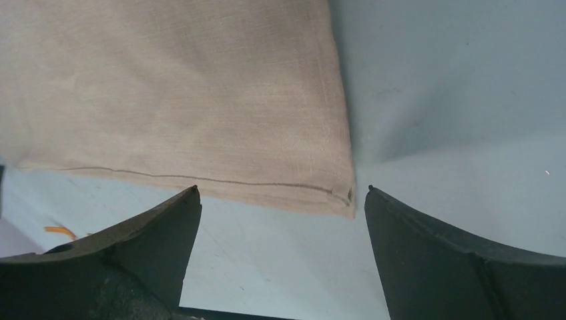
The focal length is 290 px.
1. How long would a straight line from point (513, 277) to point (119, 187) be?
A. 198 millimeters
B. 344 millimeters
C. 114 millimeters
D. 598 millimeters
B.
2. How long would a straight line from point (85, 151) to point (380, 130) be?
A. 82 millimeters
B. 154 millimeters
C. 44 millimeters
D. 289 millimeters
D.
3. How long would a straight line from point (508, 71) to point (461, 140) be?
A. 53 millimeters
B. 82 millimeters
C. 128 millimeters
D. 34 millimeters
D.
